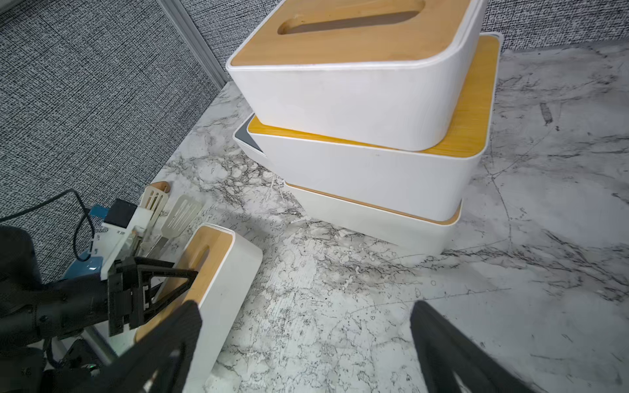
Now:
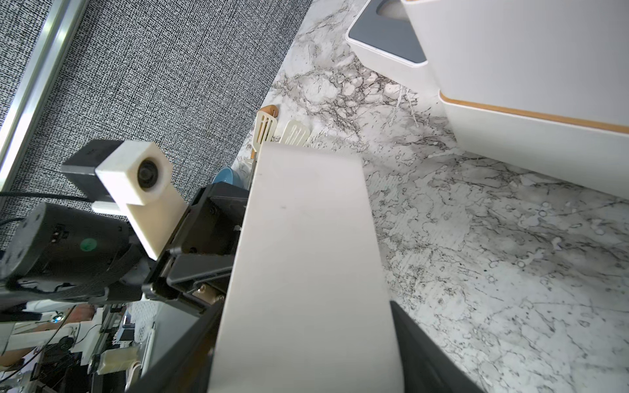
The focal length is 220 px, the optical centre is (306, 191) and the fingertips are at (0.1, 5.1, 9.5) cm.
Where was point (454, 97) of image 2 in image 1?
[292, 183]
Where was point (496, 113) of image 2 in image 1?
[315, 194]
